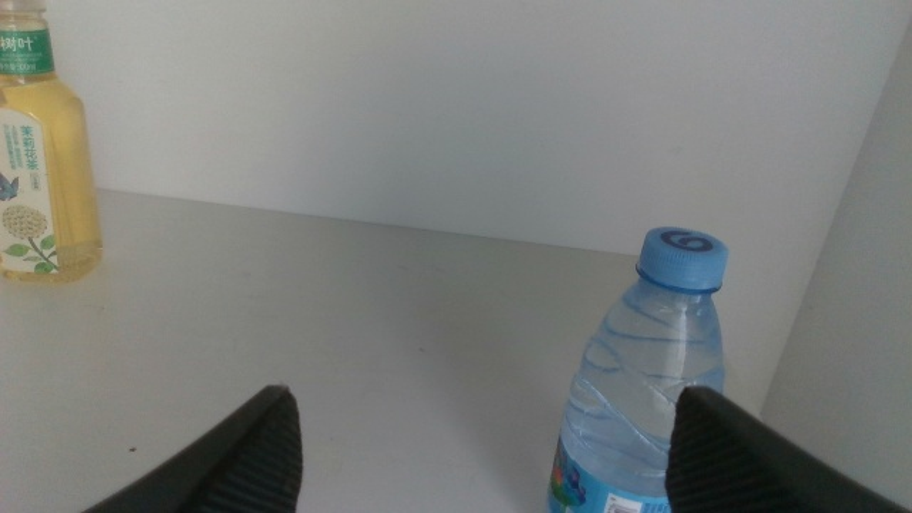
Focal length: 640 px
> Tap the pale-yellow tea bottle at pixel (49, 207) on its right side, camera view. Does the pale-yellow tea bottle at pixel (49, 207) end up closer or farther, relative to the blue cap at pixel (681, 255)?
farther
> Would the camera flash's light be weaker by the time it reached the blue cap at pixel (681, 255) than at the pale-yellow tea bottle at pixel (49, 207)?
no
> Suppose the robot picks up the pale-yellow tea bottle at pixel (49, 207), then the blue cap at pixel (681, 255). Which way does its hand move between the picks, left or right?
right
